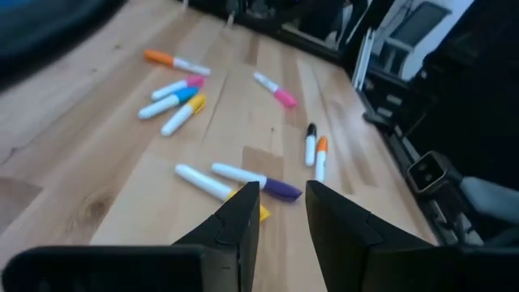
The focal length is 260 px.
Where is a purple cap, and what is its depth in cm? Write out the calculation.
Position in the image: (287, 193)
Edges: (265, 183), (297, 197)
Apparent size = √((297 - 265)² + (197 - 183)²) = 35 px
Real size ≈ 3.4 cm
Depth = focal length × real size / apparent size = 260 × 3.4 / 35 = 25.3 cm
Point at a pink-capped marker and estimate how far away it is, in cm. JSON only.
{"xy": [284, 96], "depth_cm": 40.2}
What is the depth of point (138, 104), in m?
0.273
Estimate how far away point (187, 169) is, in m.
0.221
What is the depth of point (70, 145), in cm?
20.5
